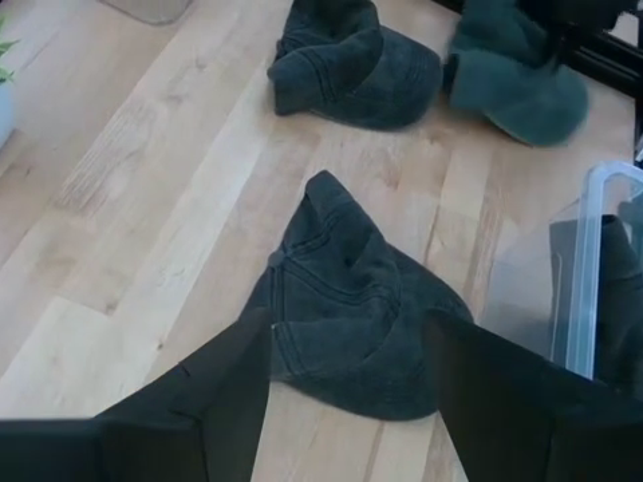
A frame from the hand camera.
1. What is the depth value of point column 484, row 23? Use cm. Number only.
51.3
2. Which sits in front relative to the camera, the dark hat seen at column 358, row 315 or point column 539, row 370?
point column 539, row 370
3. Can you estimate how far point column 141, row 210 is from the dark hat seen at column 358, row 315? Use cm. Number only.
20.3
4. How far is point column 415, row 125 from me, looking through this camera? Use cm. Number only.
48.9
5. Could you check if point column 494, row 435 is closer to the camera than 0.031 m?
nope
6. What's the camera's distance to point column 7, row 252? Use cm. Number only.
32.0
